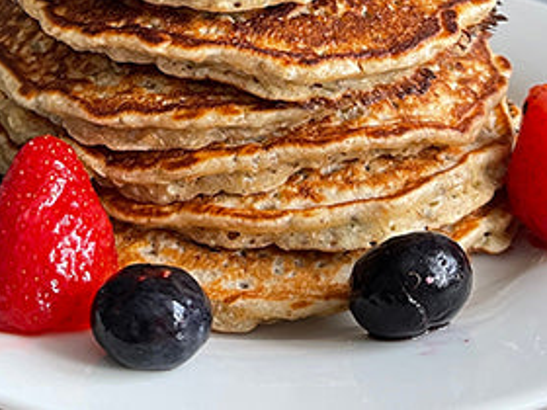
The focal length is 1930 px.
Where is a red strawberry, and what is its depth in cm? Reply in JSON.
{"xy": [42, 246], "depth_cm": 32.8}
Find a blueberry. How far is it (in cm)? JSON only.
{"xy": [151, 317], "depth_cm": 31.1}
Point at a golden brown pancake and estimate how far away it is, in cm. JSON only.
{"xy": [299, 143], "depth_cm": 34.8}
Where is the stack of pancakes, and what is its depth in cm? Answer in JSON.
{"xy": [252, 63], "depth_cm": 34.2}
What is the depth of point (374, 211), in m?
0.347
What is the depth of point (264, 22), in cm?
35.1
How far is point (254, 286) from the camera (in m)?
0.345
